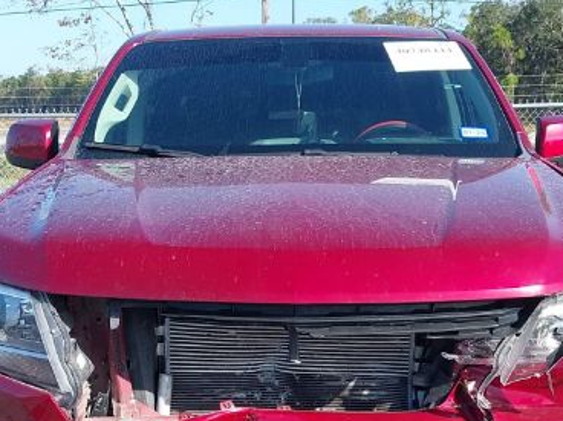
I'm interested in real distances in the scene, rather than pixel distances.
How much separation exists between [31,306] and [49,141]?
1.59 metres

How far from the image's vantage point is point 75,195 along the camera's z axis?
2851 millimetres

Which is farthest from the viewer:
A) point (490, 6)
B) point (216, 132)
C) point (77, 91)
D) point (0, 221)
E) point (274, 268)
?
point (490, 6)

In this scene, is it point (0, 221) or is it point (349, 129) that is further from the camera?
point (349, 129)

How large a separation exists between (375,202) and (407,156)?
2.35 feet

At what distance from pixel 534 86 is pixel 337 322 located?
12880mm

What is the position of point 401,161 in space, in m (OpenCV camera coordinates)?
(0.39, -0.16, 3.26)

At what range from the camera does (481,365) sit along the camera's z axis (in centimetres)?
233

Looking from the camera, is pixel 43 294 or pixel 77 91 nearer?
pixel 43 294

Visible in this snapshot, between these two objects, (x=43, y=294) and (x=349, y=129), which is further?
(x=349, y=129)

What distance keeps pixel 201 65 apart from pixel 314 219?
168 centimetres

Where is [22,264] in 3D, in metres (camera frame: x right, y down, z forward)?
(-0.63, 0.13, 2.44)

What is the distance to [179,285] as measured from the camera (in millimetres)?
2313

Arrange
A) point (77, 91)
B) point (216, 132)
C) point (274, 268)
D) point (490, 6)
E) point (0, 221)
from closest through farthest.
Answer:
point (274, 268)
point (0, 221)
point (216, 132)
point (77, 91)
point (490, 6)

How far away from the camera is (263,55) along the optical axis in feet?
13.3

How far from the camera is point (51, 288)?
2.37m

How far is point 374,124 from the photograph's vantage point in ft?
12.1

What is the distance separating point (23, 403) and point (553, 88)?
1337 centimetres

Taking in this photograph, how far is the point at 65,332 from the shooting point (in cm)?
240

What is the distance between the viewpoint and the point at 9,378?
93.9 inches

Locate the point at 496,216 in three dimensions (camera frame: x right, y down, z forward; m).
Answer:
(0.55, 0.02, 2.58)

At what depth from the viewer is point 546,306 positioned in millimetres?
2357

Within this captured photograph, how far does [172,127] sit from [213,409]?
60.4 inches
